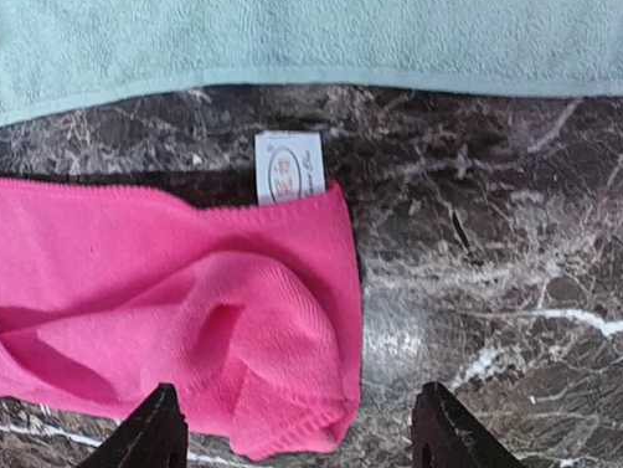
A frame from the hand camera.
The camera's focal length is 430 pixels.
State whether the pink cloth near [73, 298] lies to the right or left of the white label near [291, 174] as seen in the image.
left
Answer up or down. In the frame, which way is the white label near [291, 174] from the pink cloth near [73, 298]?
up
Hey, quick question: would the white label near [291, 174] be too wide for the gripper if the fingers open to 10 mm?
yes
